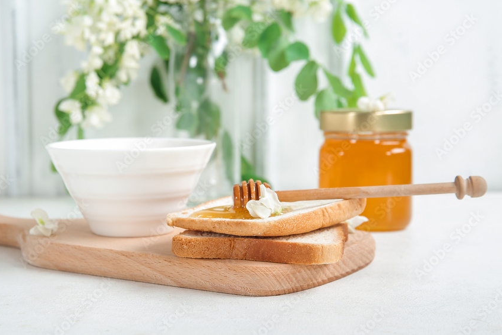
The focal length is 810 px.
is the glass jar of honey near (368,160) over 4 centimetres wide
Answer in JSON. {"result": true}
How long is the wooden honey dipper near (363,191), in cm? Answer in JSON. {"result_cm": 16.0}
Estimate the physical length of the gold jar lid near (365,121) from the picture. Give it in cm. Answer in JSON. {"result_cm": 6.8}
If I'm looking through this camera, how far away is the toast slice near (275,223), in cm? Answer in JSON. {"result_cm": 48.0}
Guess how far the gold jar lid near (365,121) is from the lens. Give it in cm. Answer in JSON. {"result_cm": 60.6}
